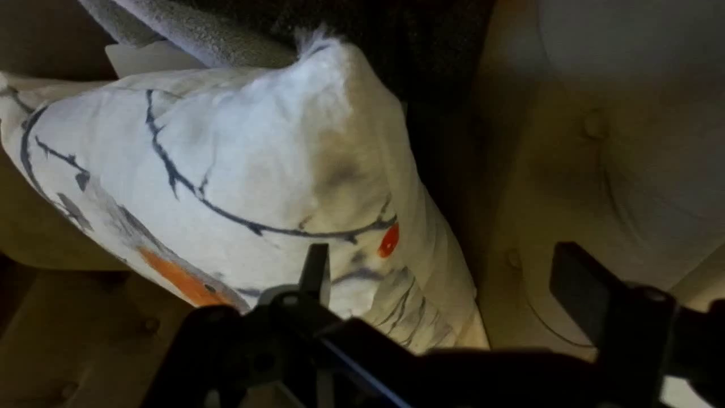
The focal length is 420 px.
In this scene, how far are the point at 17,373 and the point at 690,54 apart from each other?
0.824m

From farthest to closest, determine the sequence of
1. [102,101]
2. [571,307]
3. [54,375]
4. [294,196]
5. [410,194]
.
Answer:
[54,375]
[102,101]
[410,194]
[294,196]
[571,307]

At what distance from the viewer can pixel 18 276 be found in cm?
72.9

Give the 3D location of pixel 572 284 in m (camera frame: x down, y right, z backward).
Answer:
(0.027, 0.072, -0.145)

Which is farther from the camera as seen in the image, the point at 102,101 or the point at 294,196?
the point at 102,101

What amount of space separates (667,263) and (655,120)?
107 mm

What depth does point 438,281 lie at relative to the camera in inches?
13.58

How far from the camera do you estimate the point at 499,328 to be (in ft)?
1.460

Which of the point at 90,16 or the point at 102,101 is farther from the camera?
the point at 90,16

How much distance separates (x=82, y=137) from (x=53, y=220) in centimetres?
36.4

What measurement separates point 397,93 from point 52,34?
319mm

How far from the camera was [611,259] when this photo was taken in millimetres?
319

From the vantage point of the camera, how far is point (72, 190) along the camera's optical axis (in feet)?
1.064

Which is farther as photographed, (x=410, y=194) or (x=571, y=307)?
(x=410, y=194)

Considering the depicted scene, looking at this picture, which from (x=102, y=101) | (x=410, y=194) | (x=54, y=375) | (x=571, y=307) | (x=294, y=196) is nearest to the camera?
(x=571, y=307)

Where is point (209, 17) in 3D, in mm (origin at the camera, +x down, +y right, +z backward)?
(-120, -98, -262)

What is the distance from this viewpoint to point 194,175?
0.690 feet

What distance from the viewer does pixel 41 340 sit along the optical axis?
620 millimetres

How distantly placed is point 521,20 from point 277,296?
0.977ft

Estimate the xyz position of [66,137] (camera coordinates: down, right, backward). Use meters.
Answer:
(-0.052, -0.223, -0.310)

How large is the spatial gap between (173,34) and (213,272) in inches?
6.29

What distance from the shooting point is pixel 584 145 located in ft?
1.023

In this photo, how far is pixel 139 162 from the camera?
9.69 inches
